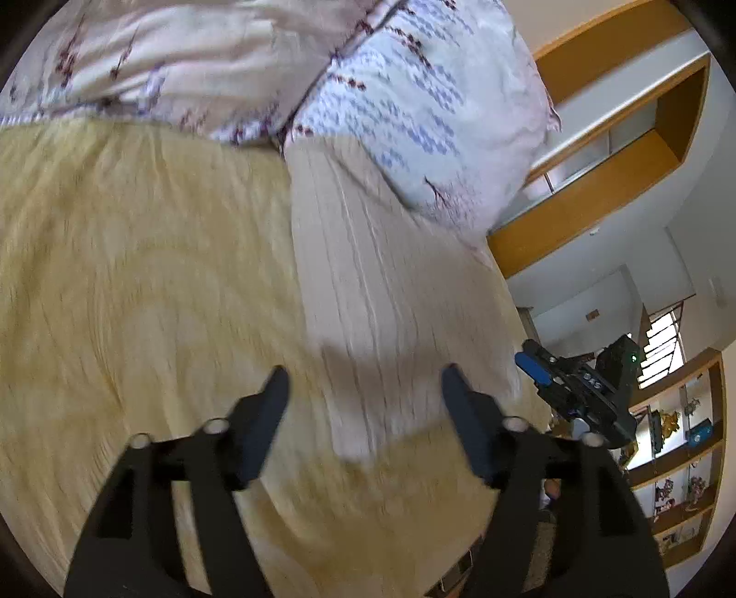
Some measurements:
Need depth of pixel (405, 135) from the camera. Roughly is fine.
Approximately 26 cm
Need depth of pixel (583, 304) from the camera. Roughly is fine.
Approximately 357 cm
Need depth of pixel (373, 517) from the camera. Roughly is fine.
Approximately 14 cm
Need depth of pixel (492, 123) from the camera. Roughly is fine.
Approximately 28 cm
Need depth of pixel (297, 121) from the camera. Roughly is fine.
Approximately 23 cm
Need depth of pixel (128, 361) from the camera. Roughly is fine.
Approximately 10 cm
